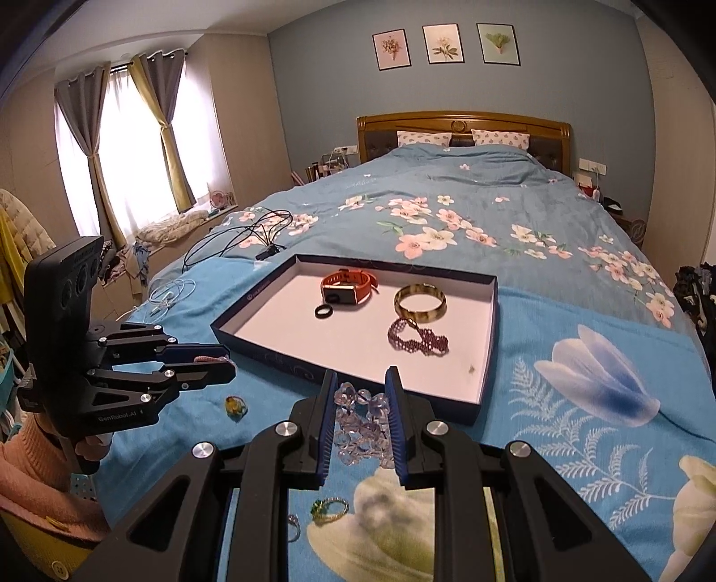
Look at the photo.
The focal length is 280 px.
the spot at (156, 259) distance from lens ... 66.7 inches
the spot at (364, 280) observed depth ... 14.6 inches
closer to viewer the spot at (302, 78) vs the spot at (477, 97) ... The spot at (477, 97)
